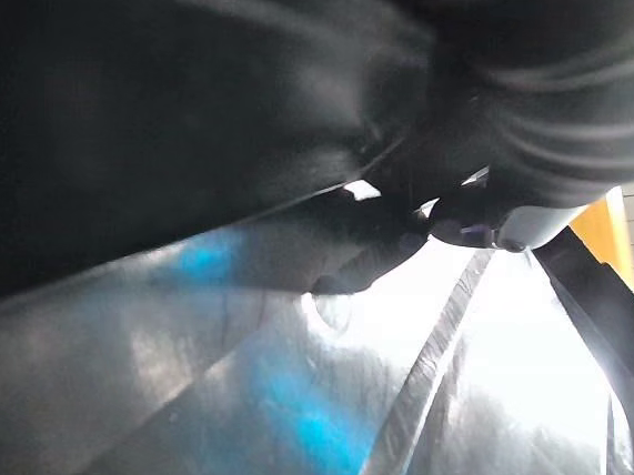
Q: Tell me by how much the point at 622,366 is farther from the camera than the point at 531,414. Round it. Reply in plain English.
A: Relative to the camera, the point at 622,366 is deeper than the point at 531,414 by 2 inches.
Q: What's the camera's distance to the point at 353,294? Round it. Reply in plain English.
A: The camera sees the point at 353,294 at a depth of 4 inches.
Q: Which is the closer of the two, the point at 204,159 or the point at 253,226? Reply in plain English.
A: Checking the point at 204,159 against the point at 253,226, the one with less depth is the point at 204,159.
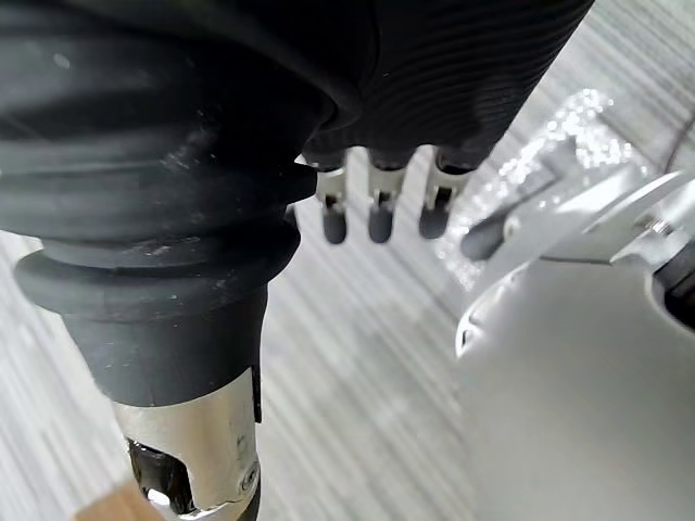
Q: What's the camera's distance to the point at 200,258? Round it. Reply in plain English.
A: The camera sees the point at 200,258 at a depth of 2 inches.
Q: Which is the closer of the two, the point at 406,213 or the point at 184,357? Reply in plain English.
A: Checking the point at 406,213 against the point at 184,357, the one with less depth is the point at 184,357.
